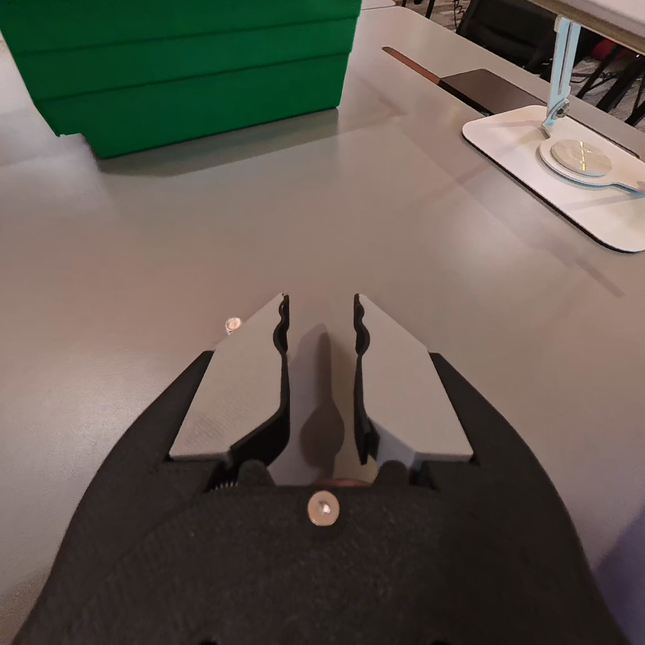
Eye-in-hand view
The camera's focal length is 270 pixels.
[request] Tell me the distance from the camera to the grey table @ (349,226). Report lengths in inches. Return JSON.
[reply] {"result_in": 9.3}
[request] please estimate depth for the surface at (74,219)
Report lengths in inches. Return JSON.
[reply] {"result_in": 8.5}
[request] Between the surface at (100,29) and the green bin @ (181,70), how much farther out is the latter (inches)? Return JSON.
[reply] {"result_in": 1.6}
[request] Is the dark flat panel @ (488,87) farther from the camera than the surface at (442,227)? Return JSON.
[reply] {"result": true}
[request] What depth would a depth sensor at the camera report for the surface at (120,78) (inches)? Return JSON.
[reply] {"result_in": 8.3}
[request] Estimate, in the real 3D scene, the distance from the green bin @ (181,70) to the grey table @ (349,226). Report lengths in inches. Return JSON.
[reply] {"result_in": 7.5}
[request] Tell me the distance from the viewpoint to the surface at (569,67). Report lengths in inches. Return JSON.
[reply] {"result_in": 10.9}
